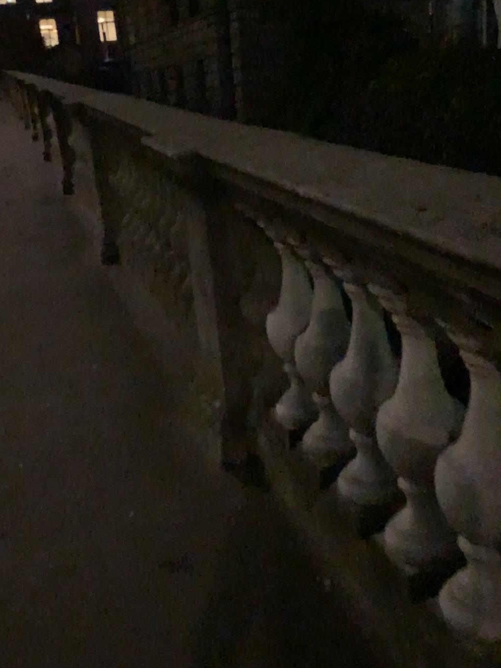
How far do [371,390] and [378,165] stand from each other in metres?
0.48

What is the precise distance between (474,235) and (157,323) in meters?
3.17

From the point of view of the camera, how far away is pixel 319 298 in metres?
2.09

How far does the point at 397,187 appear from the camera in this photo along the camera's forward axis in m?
1.39

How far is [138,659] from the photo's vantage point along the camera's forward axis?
1.86 m

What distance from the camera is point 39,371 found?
3.72 metres

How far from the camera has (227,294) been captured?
2570 millimetres

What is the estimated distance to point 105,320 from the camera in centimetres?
435

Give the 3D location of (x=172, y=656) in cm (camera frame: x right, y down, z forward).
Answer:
(-19, 76, 186)

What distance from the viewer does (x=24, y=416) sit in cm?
328

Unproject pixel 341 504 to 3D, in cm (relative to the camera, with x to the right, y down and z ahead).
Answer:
(23, 44, 201)

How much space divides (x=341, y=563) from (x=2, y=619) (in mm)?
901

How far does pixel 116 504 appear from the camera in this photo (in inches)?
101

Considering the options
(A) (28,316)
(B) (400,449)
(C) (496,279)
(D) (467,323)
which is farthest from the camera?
(A) (28,316)

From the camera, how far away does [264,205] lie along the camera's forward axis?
6.78ft

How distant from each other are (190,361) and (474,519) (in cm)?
238

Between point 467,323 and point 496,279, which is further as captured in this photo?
point 467,323

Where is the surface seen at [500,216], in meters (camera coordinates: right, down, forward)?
(0.36, -0.17, 1.12)

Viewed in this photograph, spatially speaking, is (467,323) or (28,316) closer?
(467,323)

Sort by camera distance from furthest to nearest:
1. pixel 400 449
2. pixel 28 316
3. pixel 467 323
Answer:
pixel 28 316 → pixel 400 449 → pixel 467 323

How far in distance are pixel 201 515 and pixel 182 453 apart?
1.49ft

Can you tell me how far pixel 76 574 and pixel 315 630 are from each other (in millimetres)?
726
